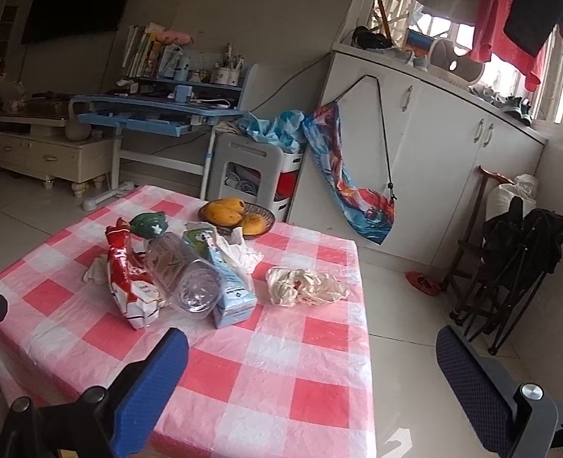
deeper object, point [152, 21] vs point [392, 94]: Point [152, 21]
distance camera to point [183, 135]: 1.57 meters
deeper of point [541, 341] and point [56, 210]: Point [56, 210]
